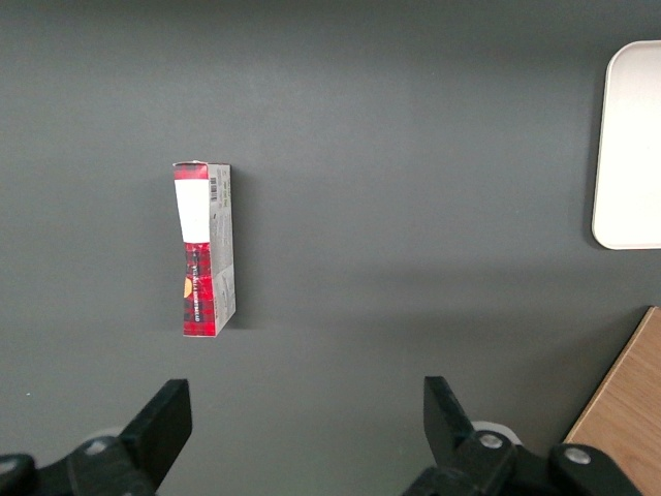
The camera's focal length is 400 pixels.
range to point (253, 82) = 0.515 metres
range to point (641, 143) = 0.529 metres
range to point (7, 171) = 0.525 metres
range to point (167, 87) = 0.515 metres
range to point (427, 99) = 0.520 metres
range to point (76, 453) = 0.095 metres
